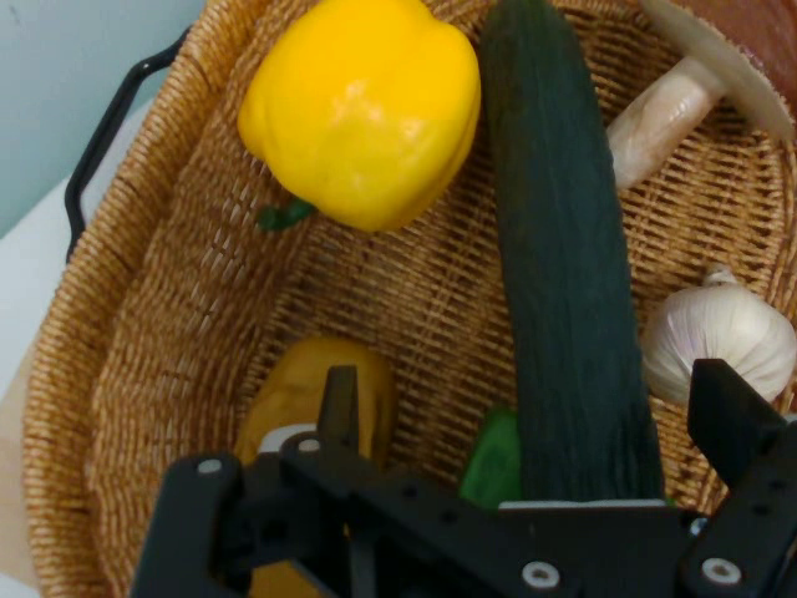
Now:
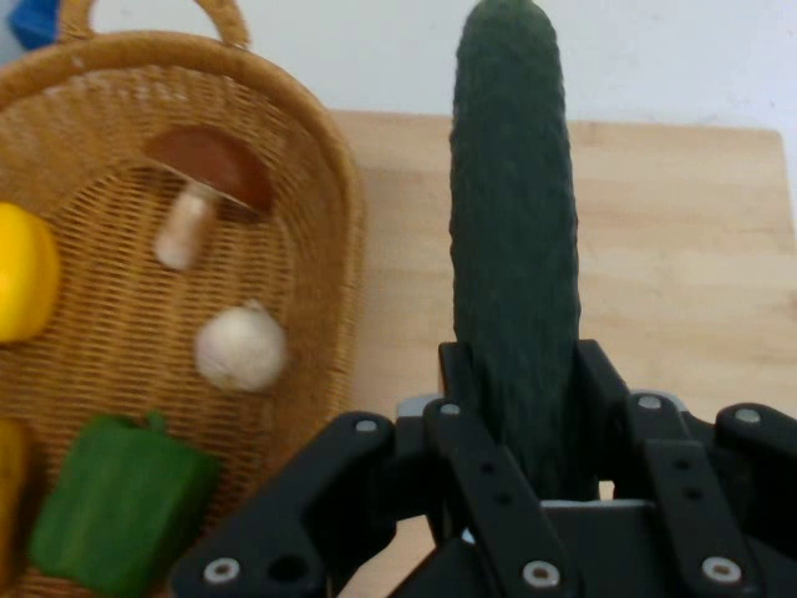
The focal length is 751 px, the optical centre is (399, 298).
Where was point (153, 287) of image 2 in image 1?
hidden
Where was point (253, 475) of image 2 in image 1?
hidden
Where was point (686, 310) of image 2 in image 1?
out of view
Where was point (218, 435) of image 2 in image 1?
hidden
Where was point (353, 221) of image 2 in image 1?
out of view
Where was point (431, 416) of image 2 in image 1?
on the gripper
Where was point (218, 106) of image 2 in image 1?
out of view
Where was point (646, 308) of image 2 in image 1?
out of view
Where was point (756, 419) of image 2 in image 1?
out of view
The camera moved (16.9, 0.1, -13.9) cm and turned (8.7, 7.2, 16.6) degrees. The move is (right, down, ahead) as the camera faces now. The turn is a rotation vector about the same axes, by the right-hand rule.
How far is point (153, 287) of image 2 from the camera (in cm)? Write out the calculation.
Same point in image 1: hidden, so can't triangulate
Depth by eye ≈ 45.6 cm
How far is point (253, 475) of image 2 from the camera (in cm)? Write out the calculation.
Same point in image 1: hidden, so can't triangulate
Depth by eye ≈ 41.0 cm
